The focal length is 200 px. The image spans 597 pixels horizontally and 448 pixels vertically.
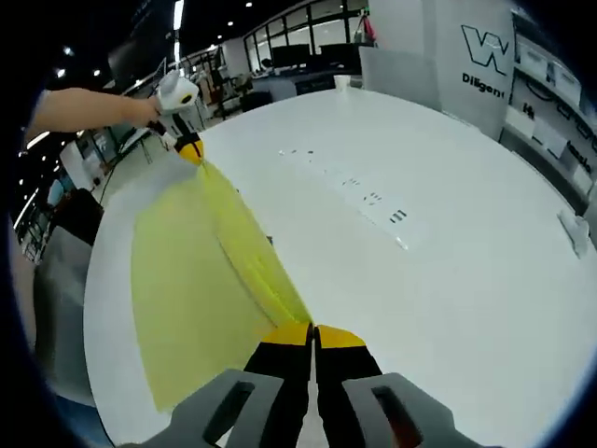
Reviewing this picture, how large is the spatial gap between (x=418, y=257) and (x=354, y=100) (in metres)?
0.647

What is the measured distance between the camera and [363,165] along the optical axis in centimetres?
29.8

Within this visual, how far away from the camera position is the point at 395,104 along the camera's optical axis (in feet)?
1.811

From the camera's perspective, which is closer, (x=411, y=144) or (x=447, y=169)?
(x=447, y=169)

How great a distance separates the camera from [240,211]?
0.838 ft

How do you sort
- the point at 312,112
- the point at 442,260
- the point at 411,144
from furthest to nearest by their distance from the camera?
1. the point at 312,112
2. the point at 411,144
3. the point at 442,260

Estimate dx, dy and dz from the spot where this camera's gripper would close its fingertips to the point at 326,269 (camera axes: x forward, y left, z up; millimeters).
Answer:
(65, -5, 20)

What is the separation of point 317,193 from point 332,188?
24 mm

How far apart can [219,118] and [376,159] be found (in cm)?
436.3

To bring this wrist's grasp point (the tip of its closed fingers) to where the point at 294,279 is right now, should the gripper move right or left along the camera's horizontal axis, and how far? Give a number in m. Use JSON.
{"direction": "left", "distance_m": 0.026}

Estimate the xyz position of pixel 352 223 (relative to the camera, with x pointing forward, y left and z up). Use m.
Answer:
(0.225, -0.049, 0.012)

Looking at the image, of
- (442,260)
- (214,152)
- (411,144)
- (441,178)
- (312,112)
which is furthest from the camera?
(312,112)

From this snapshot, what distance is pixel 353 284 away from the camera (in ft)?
0.587

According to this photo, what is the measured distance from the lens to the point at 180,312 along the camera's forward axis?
0.168 metres

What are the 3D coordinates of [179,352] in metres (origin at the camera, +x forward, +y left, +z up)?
(0.139, 0.130, -0.118)

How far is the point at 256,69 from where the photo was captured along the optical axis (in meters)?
3.930

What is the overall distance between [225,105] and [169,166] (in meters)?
3.988

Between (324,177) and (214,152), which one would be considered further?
(214,152)

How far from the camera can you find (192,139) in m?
0.296

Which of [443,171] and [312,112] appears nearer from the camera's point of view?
[443,171]

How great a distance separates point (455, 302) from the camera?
147 mm

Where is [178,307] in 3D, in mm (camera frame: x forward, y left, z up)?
(172, 144, -81)

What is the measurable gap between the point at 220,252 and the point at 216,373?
5.33 inches

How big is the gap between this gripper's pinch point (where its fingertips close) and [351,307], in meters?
0.046

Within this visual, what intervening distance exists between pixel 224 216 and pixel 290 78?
2067mm

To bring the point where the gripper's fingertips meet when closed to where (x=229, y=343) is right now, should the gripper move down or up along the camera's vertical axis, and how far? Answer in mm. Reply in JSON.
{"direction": "down", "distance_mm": 43}

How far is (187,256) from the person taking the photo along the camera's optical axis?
21.5 centimetres
